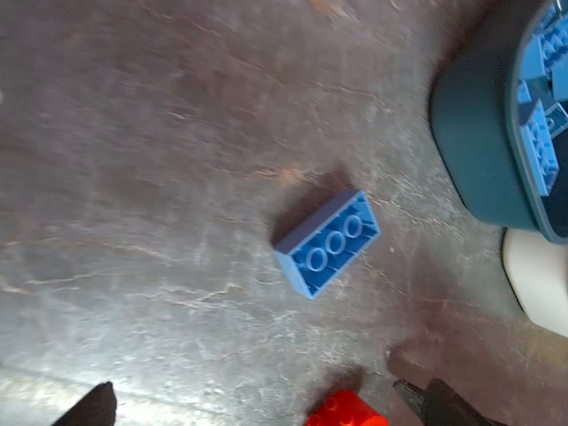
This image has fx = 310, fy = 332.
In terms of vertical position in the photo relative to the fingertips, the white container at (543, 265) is further up.
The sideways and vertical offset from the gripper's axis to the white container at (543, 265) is 24.9 cm right and 7.2 cm down.
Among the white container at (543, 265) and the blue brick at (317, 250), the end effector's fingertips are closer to the blue brick.
